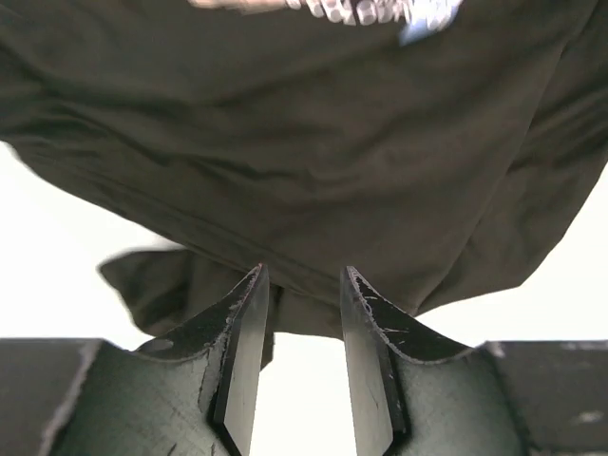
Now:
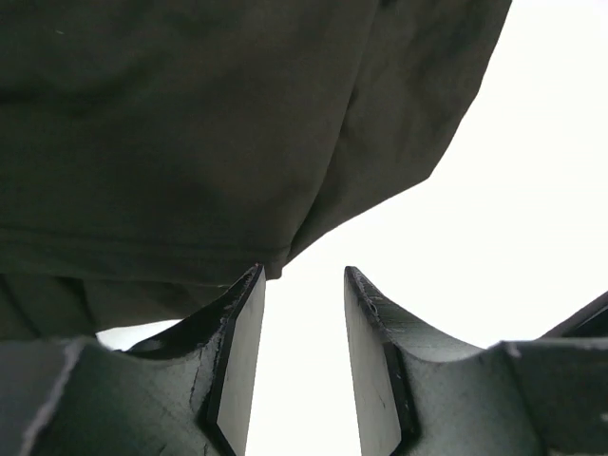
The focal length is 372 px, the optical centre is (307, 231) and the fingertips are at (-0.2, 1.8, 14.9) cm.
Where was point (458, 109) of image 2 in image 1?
[547, 246]
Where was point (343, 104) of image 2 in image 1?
[473, 224]
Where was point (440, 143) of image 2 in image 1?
[531, 266]
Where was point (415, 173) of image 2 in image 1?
[511, 281]
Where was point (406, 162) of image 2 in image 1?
[506, 272]
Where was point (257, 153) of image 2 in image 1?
[414, 242]
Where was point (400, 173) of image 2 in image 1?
[501, 278]
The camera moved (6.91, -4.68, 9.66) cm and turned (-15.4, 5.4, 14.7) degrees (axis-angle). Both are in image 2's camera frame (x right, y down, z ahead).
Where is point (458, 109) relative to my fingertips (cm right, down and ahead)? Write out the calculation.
In image 1: (547, 246)
Lens distortion: small, but the shift is too small to rely on once the turn is undone
Depth by eye ≈ 19.9 cm
Right of the camera = (x − centre x) × depth / focal length = (458 − 307) × 19.9 / 372 = 8.1 cm
Down from the camera = (y − centre y) × depth / focal length = (109 − 231) × 19.9 / 372 = -6.5 cm
From the fingertips = (right, down, depth) − fingertips = (8.1, -6.5, 19.9) − (-0.2, 1.8, 14.9) = (8.3, -8.3, 5.0) cm
Between the fingers? no
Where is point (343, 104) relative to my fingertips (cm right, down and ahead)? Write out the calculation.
In image 1: (473, 224)
Lens distortion: small
With the camera's turn undone = (473, 224) rotated by (15.4, -5.4, -14.7) degrees = (421, 85)
Shift in x = 421 − 343 = 78 px
Pixels from centre = 421 − 307 = 114 px
Depth = (focal length × move right − pixels from centre × move ahead) / shift = (372 × 6.91 − 114 × 9.66) / 78 = (2570.52 − 1101.24) / 78 = 1469.28 / 78 = 18.8 cm
Right of the camera = (x − centre x) × depth / focal length = (343 − 307) × 18.8 / 372 = 1.8 cm
Down from the camera = (y − centre y) × depth / focal length = (104 − 231) × 18.8 / 372 = -6.4 cm
From the fingertips = (right, down, depth) − fingertips = (1.8, -6.4, 18.8) − (-0.2, 1.8, 14.9) = (2.0, -8.2, 3.9) cm
Between the fingers? no
